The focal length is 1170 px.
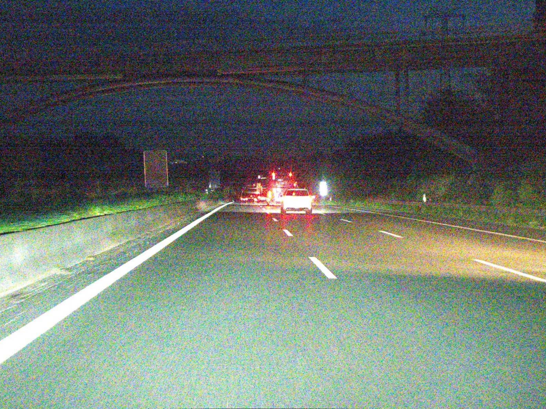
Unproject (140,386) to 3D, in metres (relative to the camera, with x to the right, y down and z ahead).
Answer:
(-1.01, 1.37, 8.87)

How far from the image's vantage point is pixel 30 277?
17296 millimetres

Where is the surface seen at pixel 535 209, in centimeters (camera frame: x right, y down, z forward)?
(1158, 23, 5175)

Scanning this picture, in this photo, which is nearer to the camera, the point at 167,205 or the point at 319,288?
the point at 319,288

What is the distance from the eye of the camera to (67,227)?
21.5 meters

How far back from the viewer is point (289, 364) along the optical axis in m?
10.0

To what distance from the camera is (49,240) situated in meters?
19.7

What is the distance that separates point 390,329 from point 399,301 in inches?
123

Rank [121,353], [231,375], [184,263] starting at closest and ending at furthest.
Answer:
[231,375]
[121,353]
[184,263]

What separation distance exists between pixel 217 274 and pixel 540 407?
11.9 m

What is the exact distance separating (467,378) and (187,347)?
2.87 meters

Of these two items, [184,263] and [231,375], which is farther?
[184,263]

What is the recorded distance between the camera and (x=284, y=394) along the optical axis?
342 inches

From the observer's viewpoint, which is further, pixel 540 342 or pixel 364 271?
pixel 364 271

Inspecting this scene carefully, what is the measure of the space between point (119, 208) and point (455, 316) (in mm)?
18163

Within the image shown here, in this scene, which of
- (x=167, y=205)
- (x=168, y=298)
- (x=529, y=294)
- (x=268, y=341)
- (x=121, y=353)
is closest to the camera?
(x=121, y=353)

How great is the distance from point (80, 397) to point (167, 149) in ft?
188

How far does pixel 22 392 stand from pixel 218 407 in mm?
1582

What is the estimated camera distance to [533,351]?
10996 mm

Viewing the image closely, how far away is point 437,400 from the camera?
8.36m

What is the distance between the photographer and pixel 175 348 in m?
10.9

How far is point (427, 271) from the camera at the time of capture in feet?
70.4

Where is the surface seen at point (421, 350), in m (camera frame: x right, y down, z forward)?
(1.41, 1.37, 11.09)
